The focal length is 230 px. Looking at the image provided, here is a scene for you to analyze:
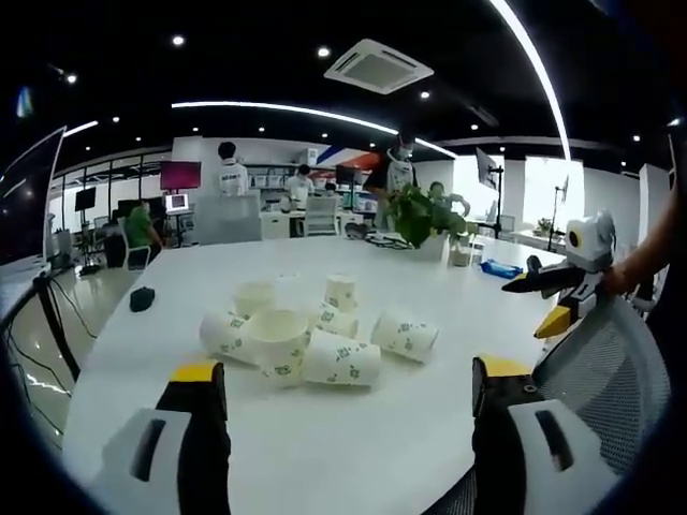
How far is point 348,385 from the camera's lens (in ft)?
0.846

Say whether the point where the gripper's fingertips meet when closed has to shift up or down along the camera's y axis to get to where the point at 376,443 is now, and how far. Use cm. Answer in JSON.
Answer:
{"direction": "down", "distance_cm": 13.9}

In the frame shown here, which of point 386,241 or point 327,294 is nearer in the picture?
point 327,294

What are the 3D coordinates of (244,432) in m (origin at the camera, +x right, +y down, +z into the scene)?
(-0.110, 0.185, 0.166)

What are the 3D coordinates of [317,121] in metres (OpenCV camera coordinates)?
(-0.776, -3.315, 4.832)

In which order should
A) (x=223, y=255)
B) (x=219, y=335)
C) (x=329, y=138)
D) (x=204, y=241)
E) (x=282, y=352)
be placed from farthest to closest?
1. (x=329, y=138)
2. (x=204, y=241)
3. (x=223, y=255)
4. (x=219, y=335)
5. (x=282, y=352)

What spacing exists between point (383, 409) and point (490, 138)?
19.333ft

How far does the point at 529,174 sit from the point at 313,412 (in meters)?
6.352

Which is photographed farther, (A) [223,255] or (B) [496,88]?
(B) [496,88]

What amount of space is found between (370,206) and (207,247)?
220.90 inches

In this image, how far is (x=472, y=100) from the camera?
2.818 meters

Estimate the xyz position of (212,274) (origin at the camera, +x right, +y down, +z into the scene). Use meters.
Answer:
(-0.425, 0.053, 0.613)

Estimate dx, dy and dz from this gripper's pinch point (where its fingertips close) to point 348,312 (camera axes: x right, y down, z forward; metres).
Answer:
(0.002, 0.048, 0.267)

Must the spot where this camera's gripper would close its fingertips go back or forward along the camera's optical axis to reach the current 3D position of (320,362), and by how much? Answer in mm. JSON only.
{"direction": "forward", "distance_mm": 106}

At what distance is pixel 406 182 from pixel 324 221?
1.658 m

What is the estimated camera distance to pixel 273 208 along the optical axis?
4890 millimetres

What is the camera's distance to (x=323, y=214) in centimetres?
325.8

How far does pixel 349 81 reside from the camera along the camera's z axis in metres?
2.238

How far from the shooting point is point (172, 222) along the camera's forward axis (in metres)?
3.287

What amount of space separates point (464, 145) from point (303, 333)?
664.8 centimetres

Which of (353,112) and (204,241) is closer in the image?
(204,241)

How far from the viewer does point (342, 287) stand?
1.261 feet

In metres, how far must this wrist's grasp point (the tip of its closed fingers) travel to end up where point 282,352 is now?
0.128

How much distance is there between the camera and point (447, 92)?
2820 mm

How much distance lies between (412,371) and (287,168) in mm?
5794

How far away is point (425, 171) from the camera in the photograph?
6.721 metres

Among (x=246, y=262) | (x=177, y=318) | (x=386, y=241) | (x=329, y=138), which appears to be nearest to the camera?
(x=177, y=318)
